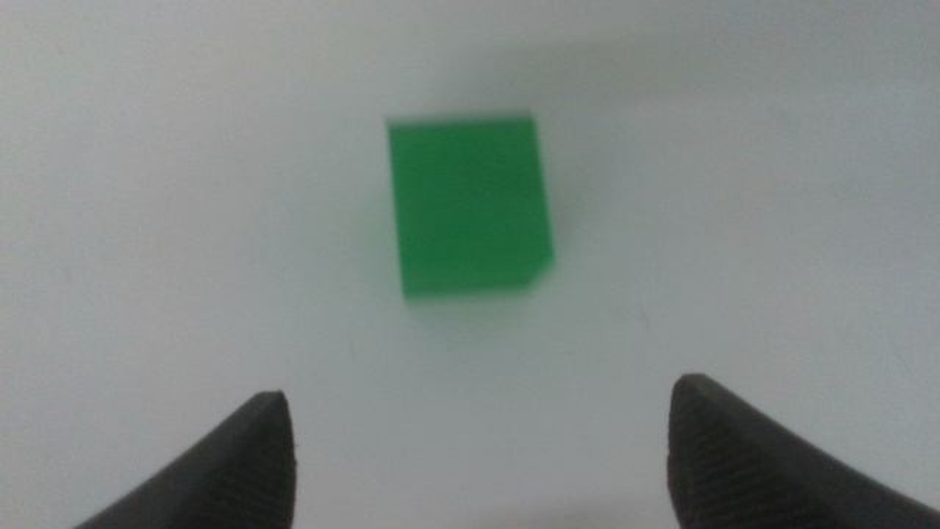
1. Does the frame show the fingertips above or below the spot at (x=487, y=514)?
Above
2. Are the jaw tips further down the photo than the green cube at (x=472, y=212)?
Yes
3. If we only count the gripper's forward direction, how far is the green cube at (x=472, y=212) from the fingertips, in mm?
107 millimeters
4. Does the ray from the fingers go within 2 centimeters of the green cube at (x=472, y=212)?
Yes
